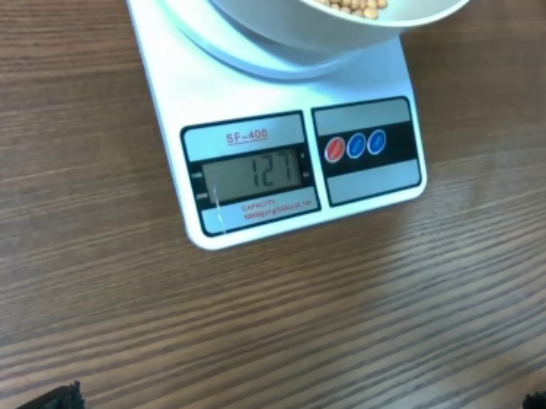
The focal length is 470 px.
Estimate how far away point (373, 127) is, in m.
0.276
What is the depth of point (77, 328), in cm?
22.2
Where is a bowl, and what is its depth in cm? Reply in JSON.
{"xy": [268, 8], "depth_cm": 18.4}
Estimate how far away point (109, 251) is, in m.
0.230
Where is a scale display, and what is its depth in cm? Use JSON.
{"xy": [243, 176], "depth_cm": 24.3}
